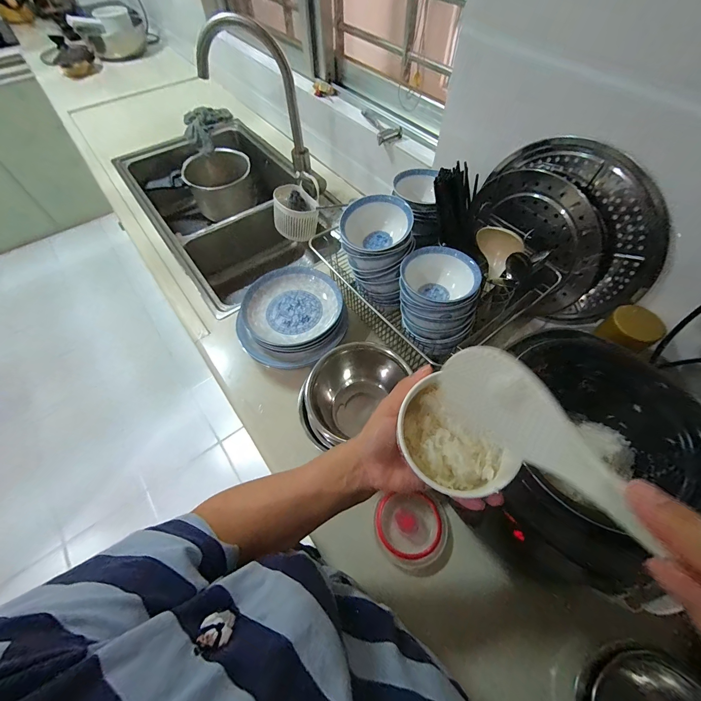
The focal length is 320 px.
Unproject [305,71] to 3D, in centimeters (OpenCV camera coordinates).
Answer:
(-12.3, -75.8, 87.4)

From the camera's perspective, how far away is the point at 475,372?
19.7 centimetres

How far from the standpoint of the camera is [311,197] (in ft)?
2.783

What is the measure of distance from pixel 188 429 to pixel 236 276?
86.5 cm

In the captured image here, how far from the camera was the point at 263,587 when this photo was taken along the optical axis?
241mm

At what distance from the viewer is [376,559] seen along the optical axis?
1.463 ft

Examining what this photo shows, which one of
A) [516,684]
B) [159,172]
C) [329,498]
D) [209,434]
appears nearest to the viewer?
[329,498]

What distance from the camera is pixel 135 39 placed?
1.523 m

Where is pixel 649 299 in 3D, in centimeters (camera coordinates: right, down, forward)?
(43.1, -7.4, 46.5)

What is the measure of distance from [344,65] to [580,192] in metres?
0.771

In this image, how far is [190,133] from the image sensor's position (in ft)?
3.649

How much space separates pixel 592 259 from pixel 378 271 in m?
0.325

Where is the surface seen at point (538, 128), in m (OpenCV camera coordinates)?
(0.302, -0.356, 0.515)

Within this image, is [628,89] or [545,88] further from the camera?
[545,88]

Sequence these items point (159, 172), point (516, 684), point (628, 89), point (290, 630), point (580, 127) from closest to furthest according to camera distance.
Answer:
1. point (290, 630)
2. point (516, 684)
3. point (628, 89)
4. point (580, 127)
5. point (159, 172)

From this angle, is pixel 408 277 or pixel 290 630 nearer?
pixel 290 630

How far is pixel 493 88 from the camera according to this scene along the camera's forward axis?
20.44 inches

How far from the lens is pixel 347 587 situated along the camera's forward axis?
1.104ft

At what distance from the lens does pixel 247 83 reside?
1.184 m

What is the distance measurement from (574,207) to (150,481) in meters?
1.694

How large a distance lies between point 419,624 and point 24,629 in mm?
426

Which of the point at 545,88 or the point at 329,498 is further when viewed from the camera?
the point at 545,88

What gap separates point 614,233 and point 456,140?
31.6 centimetres
